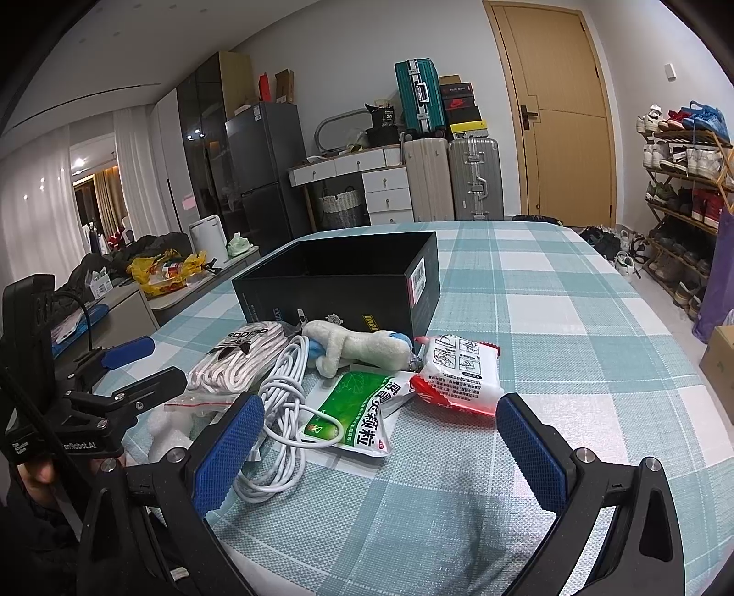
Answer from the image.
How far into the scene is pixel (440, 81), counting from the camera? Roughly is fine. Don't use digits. One hundred sixty centimetres
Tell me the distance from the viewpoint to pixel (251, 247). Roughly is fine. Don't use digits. One hundred twenty-eight centimetres
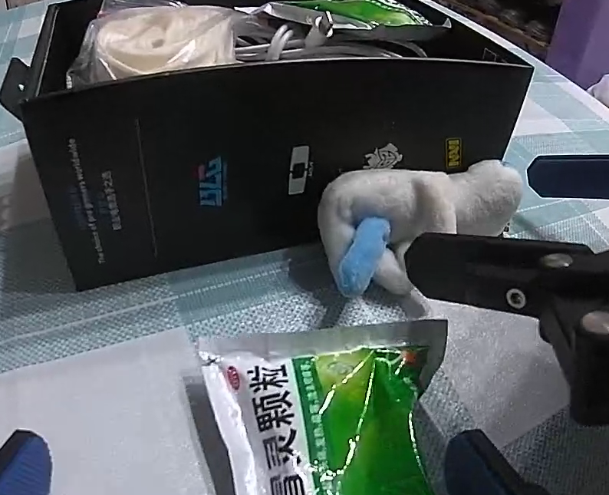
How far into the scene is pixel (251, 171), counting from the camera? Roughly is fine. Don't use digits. Fourteen centimetres
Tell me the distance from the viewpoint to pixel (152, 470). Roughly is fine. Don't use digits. Eleven centimetres
